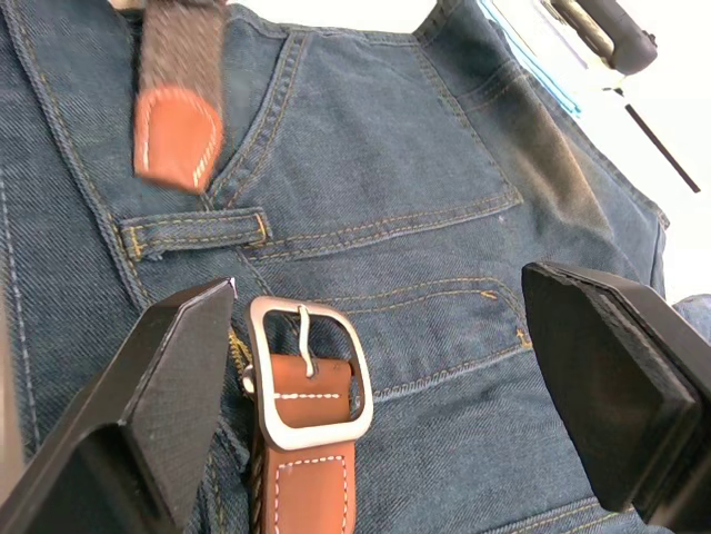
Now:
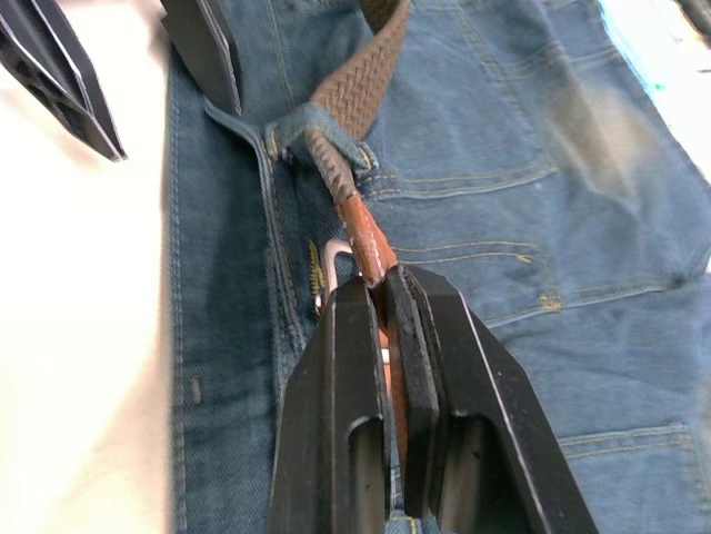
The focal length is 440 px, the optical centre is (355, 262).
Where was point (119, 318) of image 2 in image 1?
out of view
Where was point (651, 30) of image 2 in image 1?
[559, 56]
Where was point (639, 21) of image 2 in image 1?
[546, 48]
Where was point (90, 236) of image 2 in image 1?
out of view
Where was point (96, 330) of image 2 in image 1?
out of view
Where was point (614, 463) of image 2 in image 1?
out of view
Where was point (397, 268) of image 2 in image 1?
on the gripper
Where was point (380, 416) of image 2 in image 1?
on the gripper
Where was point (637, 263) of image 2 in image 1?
hidden
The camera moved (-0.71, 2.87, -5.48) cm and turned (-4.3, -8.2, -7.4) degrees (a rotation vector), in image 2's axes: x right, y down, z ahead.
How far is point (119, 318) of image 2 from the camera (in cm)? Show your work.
In image 1: out of view, so can't triangulate
Estimated depth ≈ 16.2 cm
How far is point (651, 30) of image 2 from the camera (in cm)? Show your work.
In image 1: (559, 56)
Lens distortion: small
Without the rotation = (559, 56) rotated by (4.3, 8.2, 7.4) degrees = (683, 30)
Parallax in x = 683 - 651 = 32 px
Pixels from centre = 683 - 355 = 328 px
Depth = (focal length × move right - pixels from centre × move ahead) / parallax = (440 × (-0.71) - 328 × (-5.48)) / 32 = (-312.4 - (-1797.44)) / 32 = 1485.04 / 32 = 46.4 cm
